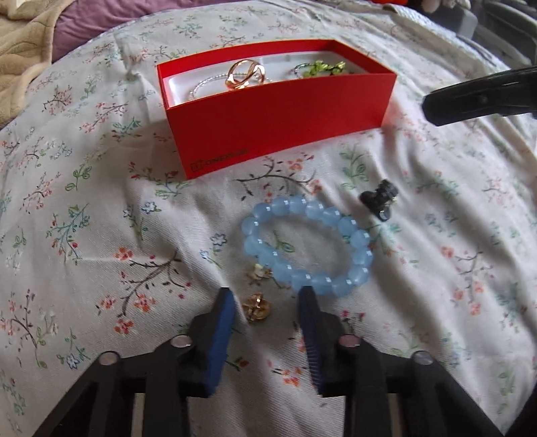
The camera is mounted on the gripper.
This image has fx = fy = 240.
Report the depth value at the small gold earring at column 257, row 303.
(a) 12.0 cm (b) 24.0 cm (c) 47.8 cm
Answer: (a)
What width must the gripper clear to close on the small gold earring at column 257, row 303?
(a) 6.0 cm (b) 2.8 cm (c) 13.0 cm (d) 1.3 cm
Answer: (d)
